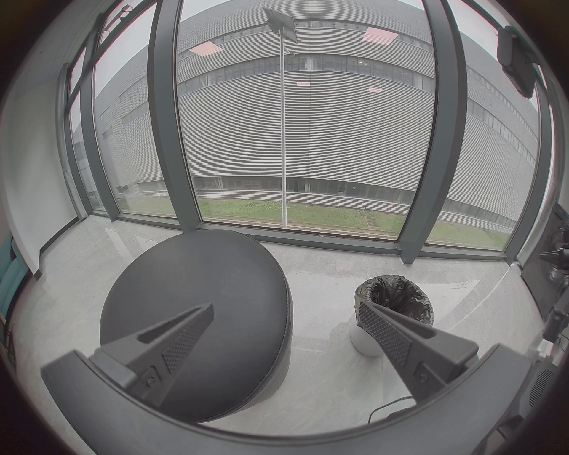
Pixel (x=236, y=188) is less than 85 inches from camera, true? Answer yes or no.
Yes.
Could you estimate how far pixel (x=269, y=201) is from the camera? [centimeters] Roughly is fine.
89
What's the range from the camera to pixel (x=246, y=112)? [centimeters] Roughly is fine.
63
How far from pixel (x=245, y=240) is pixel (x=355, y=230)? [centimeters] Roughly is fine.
79
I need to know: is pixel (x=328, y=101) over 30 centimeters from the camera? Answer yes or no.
Yes.
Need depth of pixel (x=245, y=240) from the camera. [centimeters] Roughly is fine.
28
